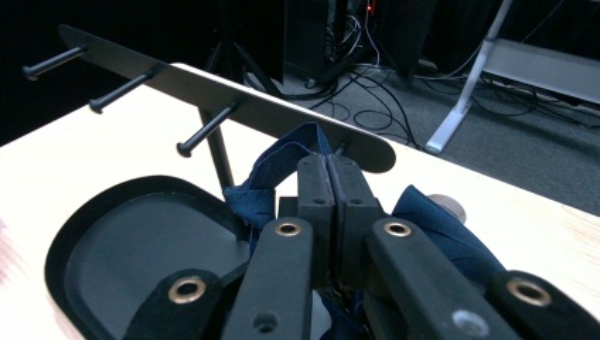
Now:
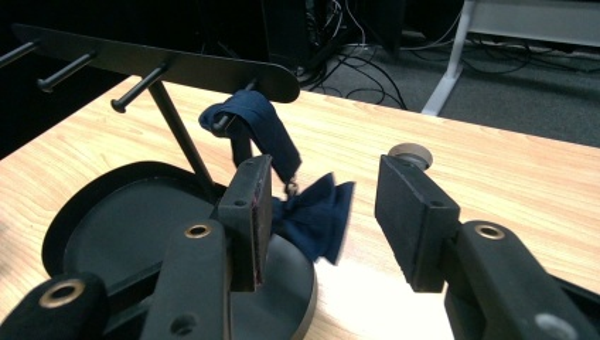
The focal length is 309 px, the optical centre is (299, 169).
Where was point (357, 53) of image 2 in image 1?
[369, 73]
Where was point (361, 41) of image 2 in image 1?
[375, 63]
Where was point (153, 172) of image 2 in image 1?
[171, 187]
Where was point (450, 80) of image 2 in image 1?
[458, 115]
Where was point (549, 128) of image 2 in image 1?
[549, 177]
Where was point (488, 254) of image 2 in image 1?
on the gripper
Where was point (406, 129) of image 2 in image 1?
[439, 179]
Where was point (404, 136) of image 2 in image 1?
[436, 186]
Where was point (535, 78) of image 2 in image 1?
[539, 126]
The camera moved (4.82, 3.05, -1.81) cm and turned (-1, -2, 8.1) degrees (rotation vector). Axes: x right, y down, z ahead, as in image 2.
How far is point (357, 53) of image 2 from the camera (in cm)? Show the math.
Match in image 1: (369, 73)
Lens distortion: small
With the camera's turn undone = (369, 73) rotated by (1, 2, -8.1) degrees = (366, 56)
Disparity in x = 366 - 357 = 9 px, too small to triangulate
Depth by eye ~ 178.4 cm
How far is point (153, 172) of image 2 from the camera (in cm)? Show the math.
Match in image 1: (171, 187)
Lens distortion: small
With the camera's turn undone = (171, 187) rotated by (1, 2, -8.1) degrees = (187, 198)
Disparity in x = 187 - 153 = 34 px
Pixels from centre = 187 - 299 = -112 px
Depth = (focal length * move right - pixels from centre * move ahead) / disparity = (309 * 4.82 - (-112) * (-1.81)) / 34 = (1489.38 - 202.72) / 34 = 1286.66 / 34 = 37.8 cm
